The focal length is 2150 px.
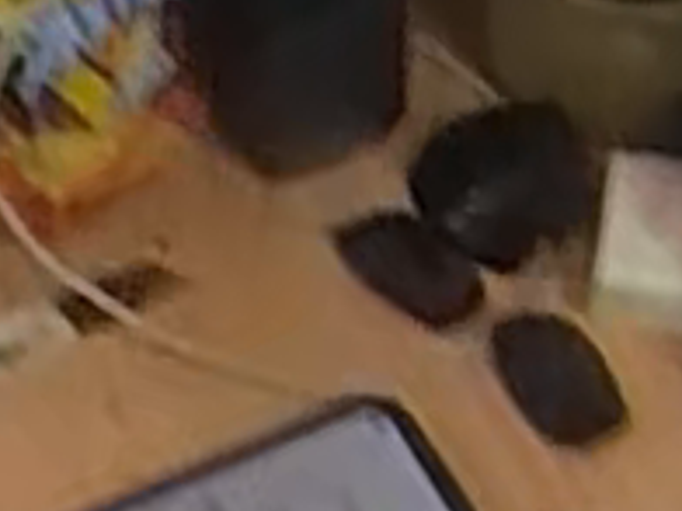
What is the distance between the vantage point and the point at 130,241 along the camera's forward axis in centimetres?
70.2

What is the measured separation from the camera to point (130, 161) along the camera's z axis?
696 mm

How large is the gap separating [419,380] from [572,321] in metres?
0.052

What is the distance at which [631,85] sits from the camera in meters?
0.722

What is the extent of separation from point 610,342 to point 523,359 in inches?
1.11

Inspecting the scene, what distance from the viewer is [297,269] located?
0.704 meters

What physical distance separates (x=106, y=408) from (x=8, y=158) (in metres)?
0.085

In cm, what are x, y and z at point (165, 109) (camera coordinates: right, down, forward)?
(-5.6, -4.6, 69.3)

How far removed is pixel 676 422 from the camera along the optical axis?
0.662 m

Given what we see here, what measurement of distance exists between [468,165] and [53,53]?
0.507ft

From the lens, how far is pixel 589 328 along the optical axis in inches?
26.74

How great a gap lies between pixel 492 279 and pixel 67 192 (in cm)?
13.8

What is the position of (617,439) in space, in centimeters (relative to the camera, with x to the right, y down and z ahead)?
(8.5, 5.7, 65.9)

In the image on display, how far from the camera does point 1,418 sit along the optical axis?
69.0 centimetres

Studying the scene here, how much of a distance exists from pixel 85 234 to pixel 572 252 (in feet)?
0.518

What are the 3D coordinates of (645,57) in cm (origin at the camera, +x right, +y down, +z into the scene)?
(10.1, -6.6, 71.3)

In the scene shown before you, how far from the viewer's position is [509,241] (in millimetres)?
710

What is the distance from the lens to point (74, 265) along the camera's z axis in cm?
69.7
